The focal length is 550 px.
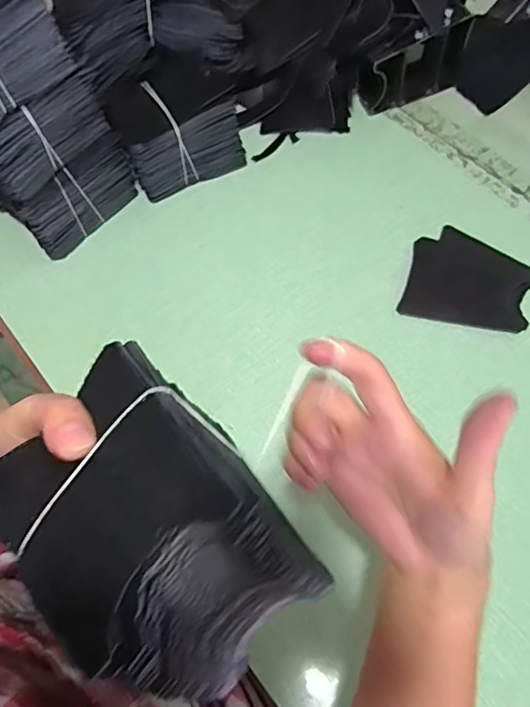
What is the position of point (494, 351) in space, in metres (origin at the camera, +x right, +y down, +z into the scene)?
(0.223, -0.002, 0.528)

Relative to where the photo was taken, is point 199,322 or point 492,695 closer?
point 492,695

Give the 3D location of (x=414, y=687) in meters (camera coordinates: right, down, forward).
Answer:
(0.082, 0.183, 0.304)

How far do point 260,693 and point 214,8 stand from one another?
63.8cm

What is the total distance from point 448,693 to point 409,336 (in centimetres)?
31.9

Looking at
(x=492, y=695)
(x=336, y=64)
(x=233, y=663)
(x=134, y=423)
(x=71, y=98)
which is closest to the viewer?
(x=134, y=423)

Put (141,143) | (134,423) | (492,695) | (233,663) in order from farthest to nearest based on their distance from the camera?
(141,143), (492,695), (233,663), (134,423)

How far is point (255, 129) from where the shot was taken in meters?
0.672

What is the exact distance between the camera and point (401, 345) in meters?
0.540

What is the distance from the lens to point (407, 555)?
308 millimetres

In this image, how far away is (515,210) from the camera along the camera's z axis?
59.9 cm

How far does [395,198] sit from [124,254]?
1.017 feet

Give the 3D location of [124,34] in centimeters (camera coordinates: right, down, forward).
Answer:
(-15.0, -34.2, 58.3)

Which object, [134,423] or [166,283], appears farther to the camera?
[166,283]

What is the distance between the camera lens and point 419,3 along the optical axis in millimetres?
586

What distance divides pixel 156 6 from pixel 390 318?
42.0 cm

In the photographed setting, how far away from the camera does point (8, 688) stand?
231 mm

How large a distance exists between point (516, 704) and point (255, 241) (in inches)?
18.60

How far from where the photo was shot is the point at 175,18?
22.64 inches

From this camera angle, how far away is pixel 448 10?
59.9 cm

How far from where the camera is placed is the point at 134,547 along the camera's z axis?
0.198 meters

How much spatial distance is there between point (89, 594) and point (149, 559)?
0.077 ft
